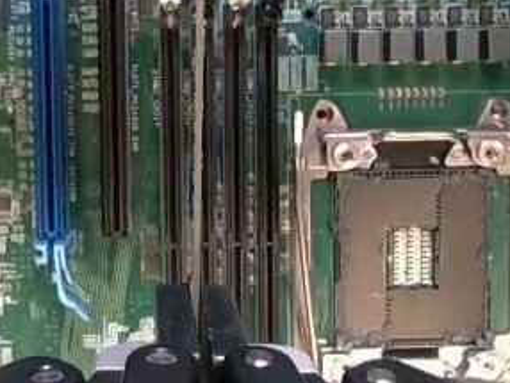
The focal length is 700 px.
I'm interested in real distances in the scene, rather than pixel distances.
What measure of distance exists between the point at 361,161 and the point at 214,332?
0.359 ft

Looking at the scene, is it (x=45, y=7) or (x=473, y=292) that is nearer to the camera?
(x=45, y=7)

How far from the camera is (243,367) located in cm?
11.4

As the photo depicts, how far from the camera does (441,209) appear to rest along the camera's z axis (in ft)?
0.789

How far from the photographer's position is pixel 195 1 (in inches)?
8.44

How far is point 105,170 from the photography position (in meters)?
0.216

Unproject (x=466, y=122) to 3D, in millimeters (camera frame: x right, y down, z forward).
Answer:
(67, -23, 239)

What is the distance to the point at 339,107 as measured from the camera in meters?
0.231

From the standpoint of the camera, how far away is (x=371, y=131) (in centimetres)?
23.1

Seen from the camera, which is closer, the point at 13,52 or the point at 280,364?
the point at 280,364

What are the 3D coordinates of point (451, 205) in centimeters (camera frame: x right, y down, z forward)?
(6.2, 0.4, 24.1)

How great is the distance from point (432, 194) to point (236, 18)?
0.086 m

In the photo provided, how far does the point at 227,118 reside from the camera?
0.224m

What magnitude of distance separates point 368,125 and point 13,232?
120mm

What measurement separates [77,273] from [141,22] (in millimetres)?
84

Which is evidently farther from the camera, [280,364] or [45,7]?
[45,7]

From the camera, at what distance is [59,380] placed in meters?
0.102
